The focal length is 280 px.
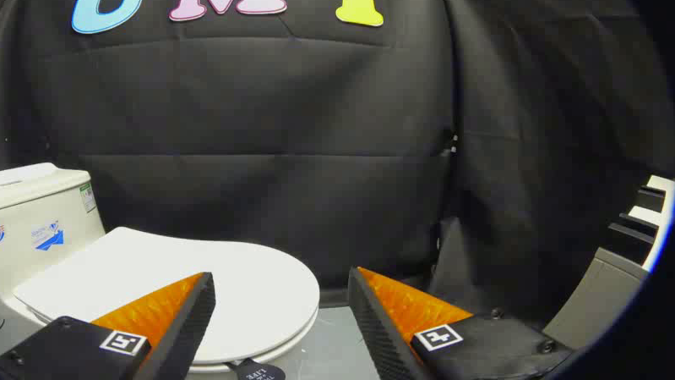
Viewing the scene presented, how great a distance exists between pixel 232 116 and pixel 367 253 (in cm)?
64.8

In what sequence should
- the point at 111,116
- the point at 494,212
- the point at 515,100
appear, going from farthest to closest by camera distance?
1. the point at 494,212
2. the point at 515,100
3. the point at 111,116

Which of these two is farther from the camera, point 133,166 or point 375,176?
point 375,176

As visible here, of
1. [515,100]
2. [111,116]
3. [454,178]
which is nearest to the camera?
[111,116]

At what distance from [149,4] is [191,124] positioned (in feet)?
1.631

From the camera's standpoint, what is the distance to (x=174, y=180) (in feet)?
2.213

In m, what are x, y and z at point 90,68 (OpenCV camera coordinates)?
(-0.728, -0.410, 0.504)

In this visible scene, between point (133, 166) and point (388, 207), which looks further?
point (388, 207)

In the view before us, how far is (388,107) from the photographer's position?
2.629 feet

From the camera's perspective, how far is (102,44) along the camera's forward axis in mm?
496

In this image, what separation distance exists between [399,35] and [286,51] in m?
0.379

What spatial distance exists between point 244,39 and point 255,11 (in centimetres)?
11.4

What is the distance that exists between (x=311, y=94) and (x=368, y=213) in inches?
17.62

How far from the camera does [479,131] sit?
0.792 meters

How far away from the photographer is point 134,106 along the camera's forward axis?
58.9cm

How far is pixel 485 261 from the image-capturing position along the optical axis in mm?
797

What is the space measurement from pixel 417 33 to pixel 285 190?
735 millimetres

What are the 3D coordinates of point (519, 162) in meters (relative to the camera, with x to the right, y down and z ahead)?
(0.557, -0.074, 0.704)

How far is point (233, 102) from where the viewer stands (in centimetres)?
67.6

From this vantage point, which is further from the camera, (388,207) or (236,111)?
(388,207)

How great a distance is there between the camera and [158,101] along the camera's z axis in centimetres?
60.9

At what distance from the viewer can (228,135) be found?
693 millimetres

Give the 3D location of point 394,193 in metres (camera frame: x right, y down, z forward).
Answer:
(0.185, 0.015, 0.879)
